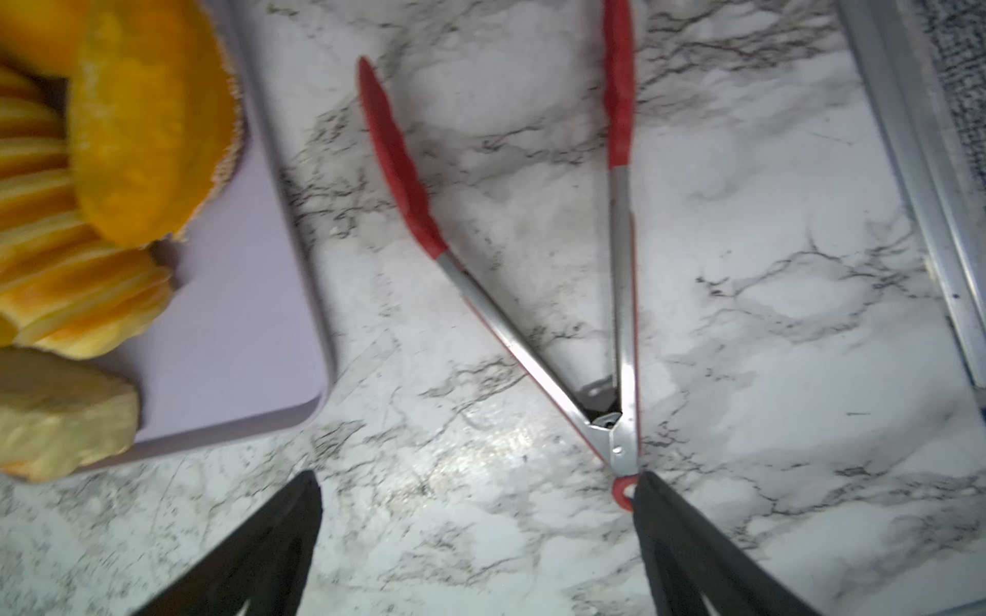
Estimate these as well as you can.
Operator: Align with the lilac tray at pixel <227, 366>: left or right?
a: right
b: left
Robot: b
Operator: After going 8 cm forward, am I still short of the lilac tray at pixel <227, 366>?
a: Yes
b: No
Robot: a
